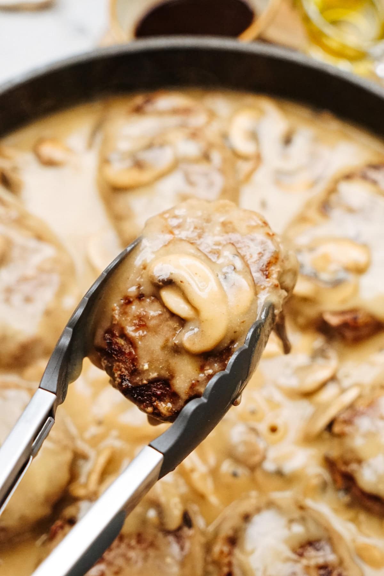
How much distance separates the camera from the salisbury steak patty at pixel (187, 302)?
approximately 0.319 meters

